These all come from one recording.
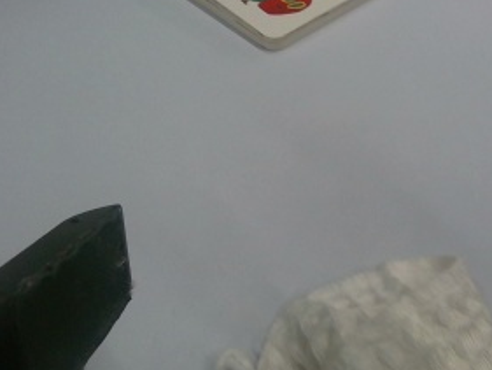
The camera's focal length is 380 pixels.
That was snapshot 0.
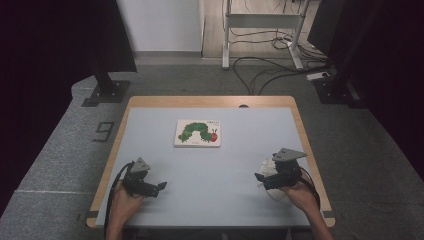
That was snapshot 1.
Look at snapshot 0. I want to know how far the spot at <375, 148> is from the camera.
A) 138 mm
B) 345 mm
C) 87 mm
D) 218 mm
D) 218 mm
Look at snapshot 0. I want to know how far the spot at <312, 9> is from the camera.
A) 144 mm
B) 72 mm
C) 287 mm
C) 287 mm
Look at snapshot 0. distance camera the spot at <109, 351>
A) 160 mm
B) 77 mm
A) 160 mm
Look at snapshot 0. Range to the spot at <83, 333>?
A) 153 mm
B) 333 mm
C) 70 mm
C) 70 mm
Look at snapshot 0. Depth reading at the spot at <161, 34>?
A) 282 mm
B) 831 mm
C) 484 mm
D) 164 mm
A) 282 mm
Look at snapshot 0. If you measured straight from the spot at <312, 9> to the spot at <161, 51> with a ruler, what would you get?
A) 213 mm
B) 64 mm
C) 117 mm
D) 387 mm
C) 117 mm
